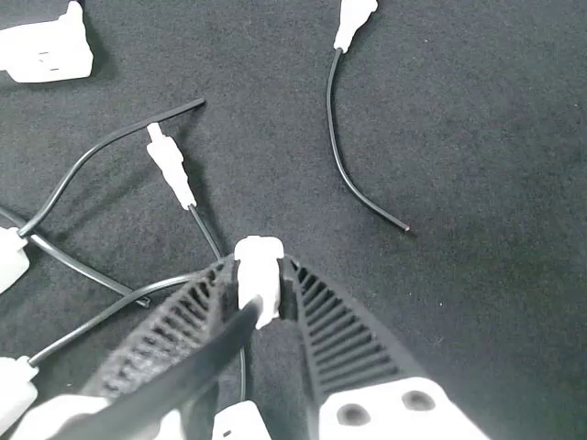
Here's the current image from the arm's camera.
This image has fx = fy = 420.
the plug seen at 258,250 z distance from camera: 13 centimeters
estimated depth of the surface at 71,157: 25 centimeters
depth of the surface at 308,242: 22 centimeters
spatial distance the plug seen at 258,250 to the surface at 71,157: 18 centimeters
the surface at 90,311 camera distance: 22 centimeters
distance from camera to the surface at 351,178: 23 centimeters
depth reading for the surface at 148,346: 9 centimeters
